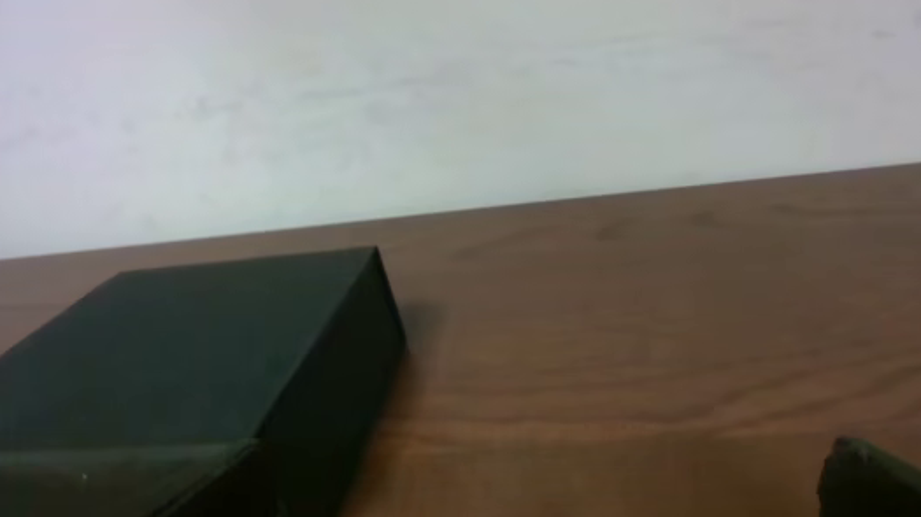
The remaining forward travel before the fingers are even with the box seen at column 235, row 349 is 187 millimeters.
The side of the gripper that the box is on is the left.
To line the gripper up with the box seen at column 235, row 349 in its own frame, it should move 165 millimeters to the left and 92 millimeters down.
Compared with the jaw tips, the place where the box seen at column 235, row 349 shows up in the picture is higher.
